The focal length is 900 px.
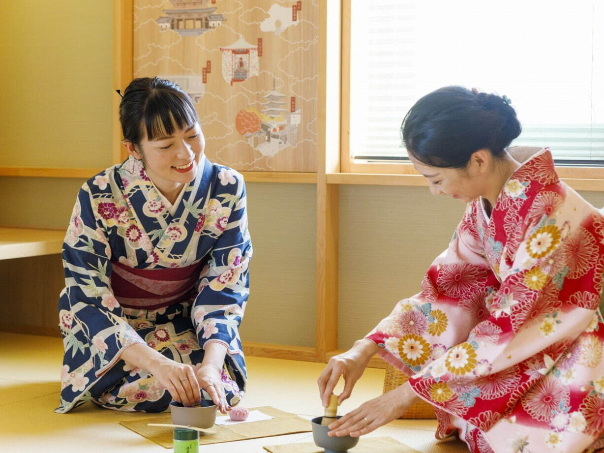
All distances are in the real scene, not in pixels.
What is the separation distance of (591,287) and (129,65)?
106 inches

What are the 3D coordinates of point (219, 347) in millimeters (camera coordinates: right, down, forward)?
(-261, 383, 2834)

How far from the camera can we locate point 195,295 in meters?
3.14

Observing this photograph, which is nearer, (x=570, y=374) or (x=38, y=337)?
(x=570, y=374)

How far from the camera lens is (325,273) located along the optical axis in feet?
12.5

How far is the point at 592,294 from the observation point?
7.24ft

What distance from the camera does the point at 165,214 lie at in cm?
296

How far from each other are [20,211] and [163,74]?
3.67 ft

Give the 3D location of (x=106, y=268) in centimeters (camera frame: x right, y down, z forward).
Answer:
(-64, 14, 294)

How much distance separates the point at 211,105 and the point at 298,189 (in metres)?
0.56

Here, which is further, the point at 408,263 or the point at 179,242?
the point at 408,263

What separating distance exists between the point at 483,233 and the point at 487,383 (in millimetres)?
410

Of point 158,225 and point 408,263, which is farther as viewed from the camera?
point 408,263

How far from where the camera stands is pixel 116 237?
2953 mm

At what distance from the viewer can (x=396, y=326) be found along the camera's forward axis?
250 cm

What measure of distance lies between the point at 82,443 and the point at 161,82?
3.70 feet

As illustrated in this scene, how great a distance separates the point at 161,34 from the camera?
4.17 meters

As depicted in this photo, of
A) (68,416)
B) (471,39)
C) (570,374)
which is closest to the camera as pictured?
(570,374)

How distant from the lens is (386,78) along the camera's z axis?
12.6 feet

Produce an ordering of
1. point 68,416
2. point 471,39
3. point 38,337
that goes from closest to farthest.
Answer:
1. point 68,416
2. point 471,39
3. point 38,337

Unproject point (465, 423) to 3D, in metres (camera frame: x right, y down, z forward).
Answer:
(0.44, 0.53, 2.41)

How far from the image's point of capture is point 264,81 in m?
3.94

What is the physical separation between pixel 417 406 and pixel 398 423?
85 millimetres
